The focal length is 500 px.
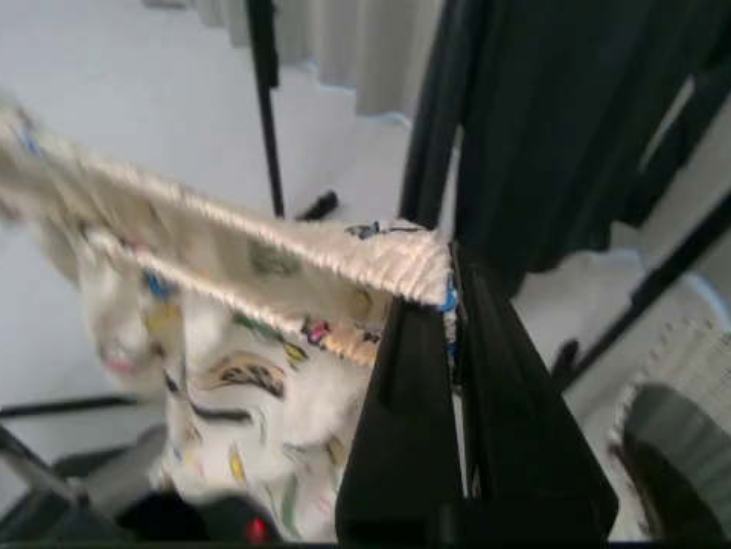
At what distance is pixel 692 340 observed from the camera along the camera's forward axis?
0.68 m

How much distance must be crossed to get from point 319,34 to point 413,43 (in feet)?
1.07

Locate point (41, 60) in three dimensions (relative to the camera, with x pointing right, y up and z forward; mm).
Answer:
(-983, 652, 1558)

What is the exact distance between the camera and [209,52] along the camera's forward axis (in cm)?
165.5

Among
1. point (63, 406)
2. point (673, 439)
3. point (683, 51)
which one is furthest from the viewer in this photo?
point (63, 406)

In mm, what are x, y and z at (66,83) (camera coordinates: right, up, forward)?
(-885, 567, 1513)

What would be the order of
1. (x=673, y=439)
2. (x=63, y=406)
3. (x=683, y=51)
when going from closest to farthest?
(x=683, y=51), (x=673, y=439), (x=63, y=406)

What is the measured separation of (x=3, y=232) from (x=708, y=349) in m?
1.46

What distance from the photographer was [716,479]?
745 millimetres

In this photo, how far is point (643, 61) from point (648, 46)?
0.053 feet

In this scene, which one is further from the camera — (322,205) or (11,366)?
(322,205)

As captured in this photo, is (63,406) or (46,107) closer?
(63,406)

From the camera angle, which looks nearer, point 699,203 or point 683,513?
point 683,513

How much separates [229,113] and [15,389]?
908mm

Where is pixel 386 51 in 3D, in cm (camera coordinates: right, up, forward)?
(6.0, 62.9, 138.6)

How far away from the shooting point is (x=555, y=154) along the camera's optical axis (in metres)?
0.58

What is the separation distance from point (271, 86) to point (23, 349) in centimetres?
74.2

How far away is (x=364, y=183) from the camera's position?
1.39 metres

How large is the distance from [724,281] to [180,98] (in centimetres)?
160.1

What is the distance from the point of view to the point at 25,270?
1150 millimetres

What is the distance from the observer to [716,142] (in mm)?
977

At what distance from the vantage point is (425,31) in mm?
1294

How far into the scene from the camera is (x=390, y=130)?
1.53 m
